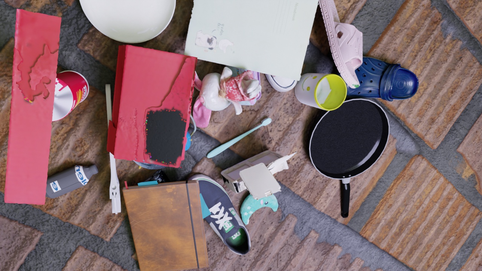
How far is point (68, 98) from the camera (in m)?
0.569
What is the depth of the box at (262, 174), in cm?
77.0
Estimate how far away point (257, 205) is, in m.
0.867
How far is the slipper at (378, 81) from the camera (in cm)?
88.1
